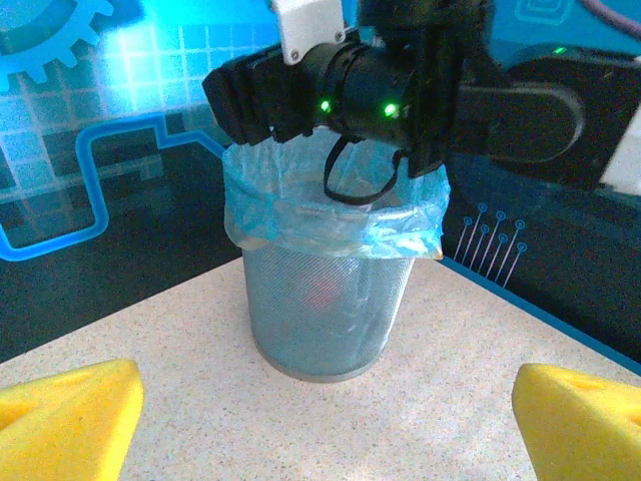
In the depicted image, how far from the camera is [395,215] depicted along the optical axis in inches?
14.78

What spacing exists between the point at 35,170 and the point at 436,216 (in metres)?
0.464

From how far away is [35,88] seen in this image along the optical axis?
0.422 m

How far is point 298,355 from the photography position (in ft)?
1.673

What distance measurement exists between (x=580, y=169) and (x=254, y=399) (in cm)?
45.6

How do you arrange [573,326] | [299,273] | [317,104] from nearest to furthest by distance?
[317,104] → [299,273] → [573,326]

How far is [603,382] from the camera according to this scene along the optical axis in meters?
0.077

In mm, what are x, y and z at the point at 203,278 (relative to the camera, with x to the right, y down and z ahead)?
(-209, 68, 700)

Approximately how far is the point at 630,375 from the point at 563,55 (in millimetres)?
623

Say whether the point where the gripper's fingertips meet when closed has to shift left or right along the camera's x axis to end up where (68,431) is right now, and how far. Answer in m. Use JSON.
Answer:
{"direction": "left", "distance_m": 0.046}

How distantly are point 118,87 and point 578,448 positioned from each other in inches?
21.78

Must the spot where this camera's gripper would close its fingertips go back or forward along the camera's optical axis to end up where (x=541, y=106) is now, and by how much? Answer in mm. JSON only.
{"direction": "forward", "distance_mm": 79}

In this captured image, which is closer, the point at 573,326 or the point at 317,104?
the point at 317,104

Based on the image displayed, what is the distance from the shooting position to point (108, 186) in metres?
0.523

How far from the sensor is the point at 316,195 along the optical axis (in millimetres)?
601

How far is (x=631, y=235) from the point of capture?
57.4cm

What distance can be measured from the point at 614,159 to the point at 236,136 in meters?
0.242

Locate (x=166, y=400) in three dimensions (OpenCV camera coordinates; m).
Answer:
(-0.198, 0.207, 0.499)

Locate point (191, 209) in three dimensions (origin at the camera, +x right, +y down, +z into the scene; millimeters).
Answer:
(-209, -49, 633)

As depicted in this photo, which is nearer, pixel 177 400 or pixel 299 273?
pixel 299 273

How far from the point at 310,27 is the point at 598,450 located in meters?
0.272

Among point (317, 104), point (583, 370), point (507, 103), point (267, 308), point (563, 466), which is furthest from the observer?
point (583, 370)

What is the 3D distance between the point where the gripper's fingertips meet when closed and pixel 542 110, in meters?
0.157

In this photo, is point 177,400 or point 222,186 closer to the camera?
point 177,400

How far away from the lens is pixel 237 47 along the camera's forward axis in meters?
0.564

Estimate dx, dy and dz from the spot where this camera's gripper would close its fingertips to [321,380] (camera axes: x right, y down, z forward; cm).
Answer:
(0.0, 15.8, 44.2)

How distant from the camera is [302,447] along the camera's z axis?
463mm
